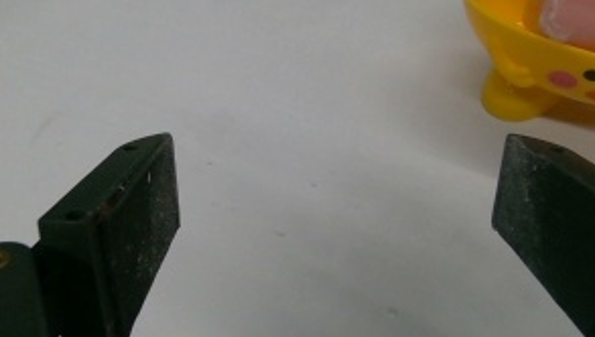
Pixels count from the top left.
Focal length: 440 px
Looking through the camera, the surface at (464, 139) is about 201 millimetres away.
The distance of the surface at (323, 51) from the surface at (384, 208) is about 101 millimetres.
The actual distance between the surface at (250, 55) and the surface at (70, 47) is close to 127 millimetres.
